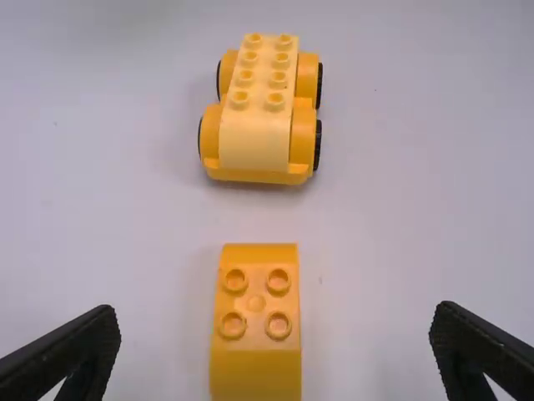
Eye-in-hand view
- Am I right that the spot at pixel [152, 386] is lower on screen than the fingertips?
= yes
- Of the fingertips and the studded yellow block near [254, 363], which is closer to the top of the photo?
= the fingertips
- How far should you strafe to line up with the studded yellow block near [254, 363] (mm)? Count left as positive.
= +7
